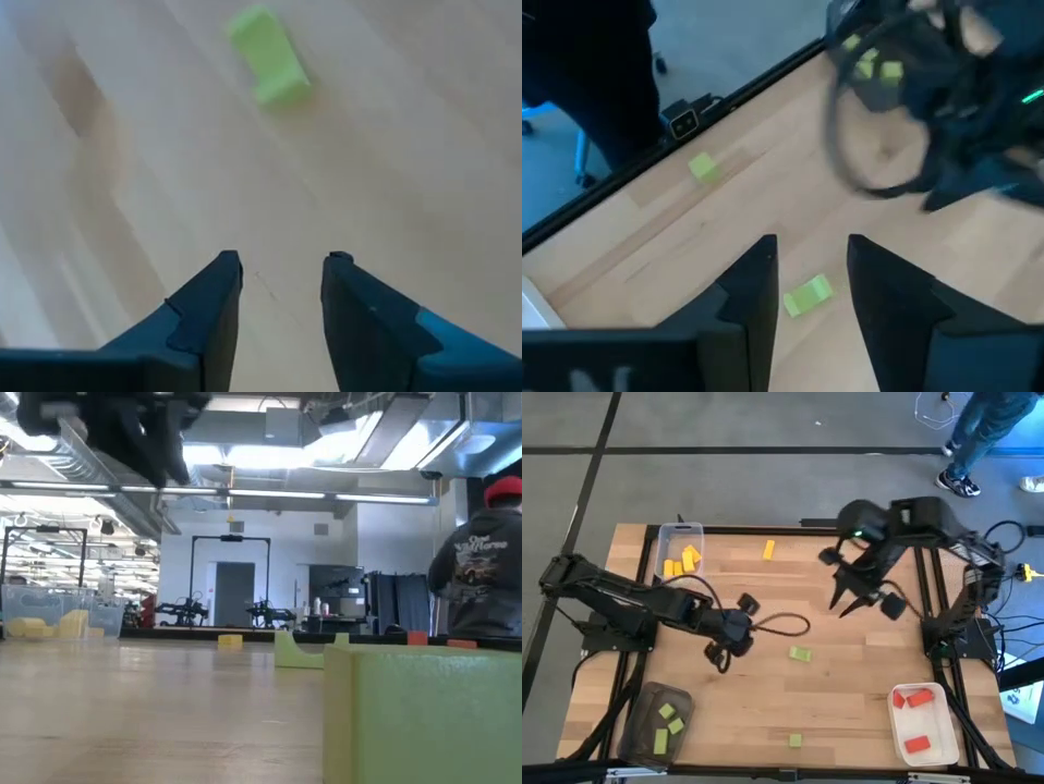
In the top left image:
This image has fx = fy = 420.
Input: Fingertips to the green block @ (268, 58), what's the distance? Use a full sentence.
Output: The Euclidean distance from the gripper fingertips to the green block @ (268, 58) is 20.5 cm.
